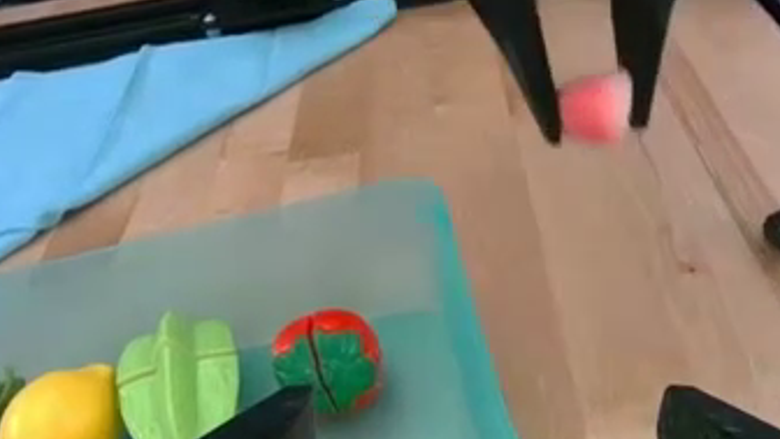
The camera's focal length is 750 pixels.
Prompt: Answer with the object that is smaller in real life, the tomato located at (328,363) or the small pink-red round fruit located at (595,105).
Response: The small pink-red round fruit.

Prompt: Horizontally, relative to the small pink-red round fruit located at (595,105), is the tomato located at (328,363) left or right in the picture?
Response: Left.

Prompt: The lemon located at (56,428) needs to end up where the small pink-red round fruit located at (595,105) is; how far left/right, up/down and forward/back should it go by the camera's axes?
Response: Right 20.5 cm, up 12.3 cm, back 0.3 cm.

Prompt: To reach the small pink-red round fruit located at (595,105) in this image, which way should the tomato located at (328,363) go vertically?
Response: Up.

